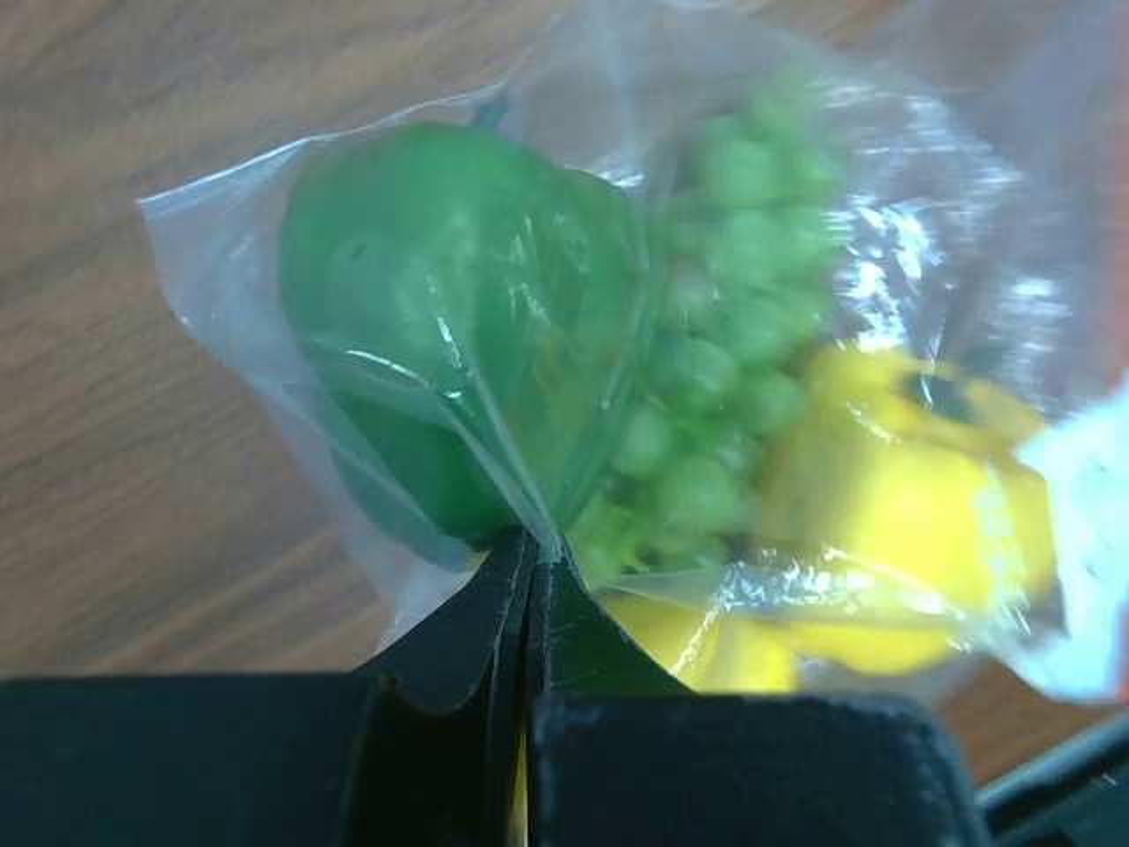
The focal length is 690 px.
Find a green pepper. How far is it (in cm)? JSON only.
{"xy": [468, 295], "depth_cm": 14.1}
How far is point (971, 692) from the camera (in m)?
0.268
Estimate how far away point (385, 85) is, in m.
0.178
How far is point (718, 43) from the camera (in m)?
0.187
